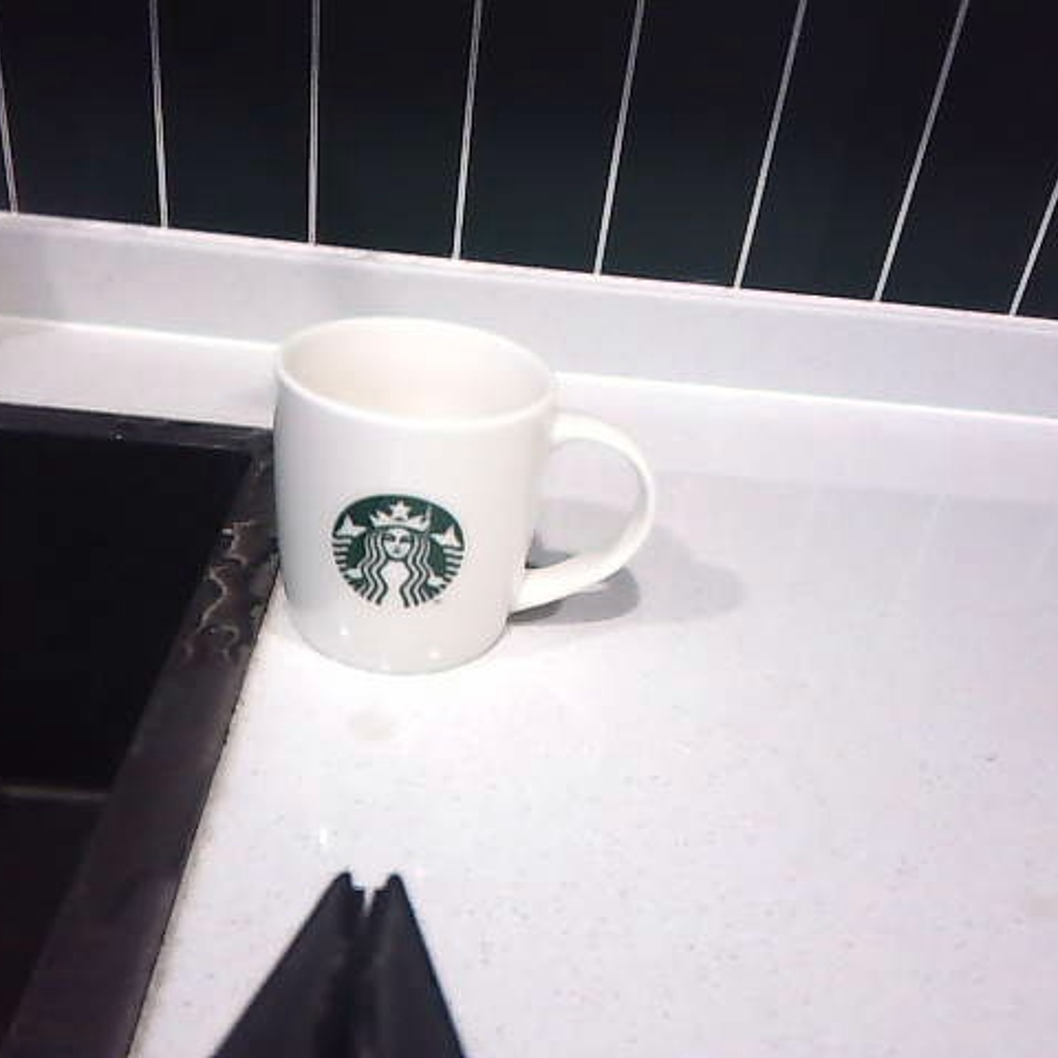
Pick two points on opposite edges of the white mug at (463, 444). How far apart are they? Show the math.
Actual span ≈ 11.3 cm
Endpoints: (457, 325), (474, 658)
Span in pixels = √((474 − 457)² + (658 − 325)²) = 333 px
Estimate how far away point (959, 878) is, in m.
0.271
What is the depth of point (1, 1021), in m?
0.408
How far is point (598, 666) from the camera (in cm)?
33.5
